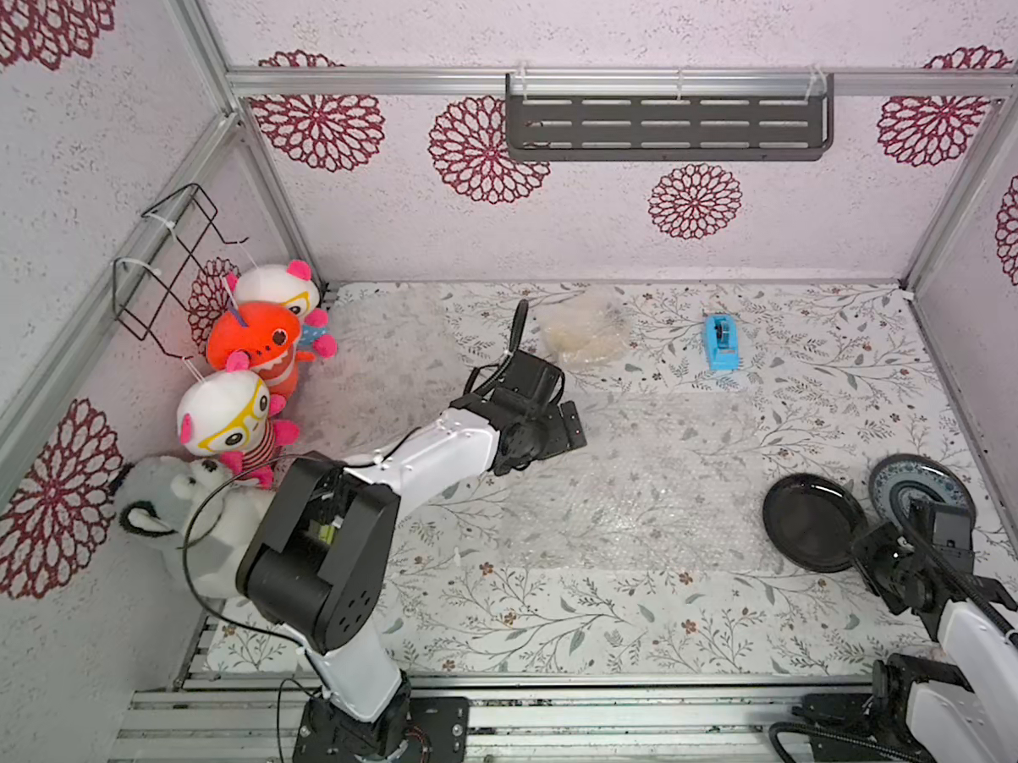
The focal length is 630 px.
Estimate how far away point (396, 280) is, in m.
1.26
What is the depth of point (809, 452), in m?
1.01
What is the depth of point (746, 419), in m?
1.04
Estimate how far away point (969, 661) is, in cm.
56.4
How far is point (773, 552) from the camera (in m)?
0.90
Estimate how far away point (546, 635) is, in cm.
83.0
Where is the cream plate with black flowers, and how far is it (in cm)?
(582, 326), 111.7 cm
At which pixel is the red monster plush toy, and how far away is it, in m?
(276, 359), 0.929 m
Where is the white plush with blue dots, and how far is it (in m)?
(292, 282), 0.958 m
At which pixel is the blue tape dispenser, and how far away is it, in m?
(722, 329), 1.109 m
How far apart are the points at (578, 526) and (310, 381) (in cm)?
54.0
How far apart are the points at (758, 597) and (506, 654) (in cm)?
34.7
